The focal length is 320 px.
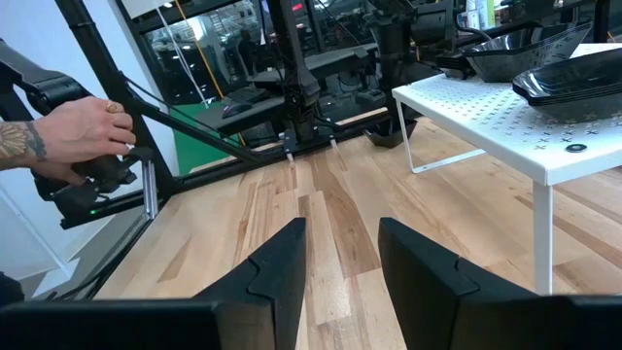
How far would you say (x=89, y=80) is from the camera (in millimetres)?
2369

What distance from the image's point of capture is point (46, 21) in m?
2.129

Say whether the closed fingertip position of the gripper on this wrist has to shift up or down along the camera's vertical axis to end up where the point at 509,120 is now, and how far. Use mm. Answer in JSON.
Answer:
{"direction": "up", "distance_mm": 62}

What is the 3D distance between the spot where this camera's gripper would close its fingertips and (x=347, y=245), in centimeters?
29.2

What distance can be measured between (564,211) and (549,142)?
0.623 feet

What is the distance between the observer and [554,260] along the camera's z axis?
28.2 centimetres

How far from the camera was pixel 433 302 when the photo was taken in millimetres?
68

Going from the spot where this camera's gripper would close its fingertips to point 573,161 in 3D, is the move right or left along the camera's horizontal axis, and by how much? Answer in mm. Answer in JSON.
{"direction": "right", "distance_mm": 130}

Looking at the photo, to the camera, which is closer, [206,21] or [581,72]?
[581,72]

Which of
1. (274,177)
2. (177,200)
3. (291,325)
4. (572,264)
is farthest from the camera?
(177,200)

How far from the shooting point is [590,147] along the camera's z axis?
177 millimetres

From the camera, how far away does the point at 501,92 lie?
307 millimetres

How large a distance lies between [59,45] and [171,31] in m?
1.366

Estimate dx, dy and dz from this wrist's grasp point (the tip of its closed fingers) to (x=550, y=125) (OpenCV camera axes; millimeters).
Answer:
(146, -52, 102)

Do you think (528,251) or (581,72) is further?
(528,251)

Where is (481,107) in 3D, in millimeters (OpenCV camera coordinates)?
(149, -63, 287)

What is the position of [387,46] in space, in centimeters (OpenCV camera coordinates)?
(11.9, -22.2, 53.9)

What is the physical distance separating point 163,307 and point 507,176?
470mm

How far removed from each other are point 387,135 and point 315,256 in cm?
35.4

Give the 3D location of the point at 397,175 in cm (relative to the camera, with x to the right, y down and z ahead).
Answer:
(13.1, -0.1, 51.7)

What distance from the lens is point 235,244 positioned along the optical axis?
0.477 metres

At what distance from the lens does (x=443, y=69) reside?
42.7cm

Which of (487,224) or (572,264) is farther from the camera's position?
(487,224)

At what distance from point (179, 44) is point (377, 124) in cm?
342.3

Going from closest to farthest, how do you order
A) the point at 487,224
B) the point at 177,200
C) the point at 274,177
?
the point at 487,224
the point at 274,177
the point at 177,200

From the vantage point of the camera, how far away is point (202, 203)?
2.197 ft

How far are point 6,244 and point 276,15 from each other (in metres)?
1.950
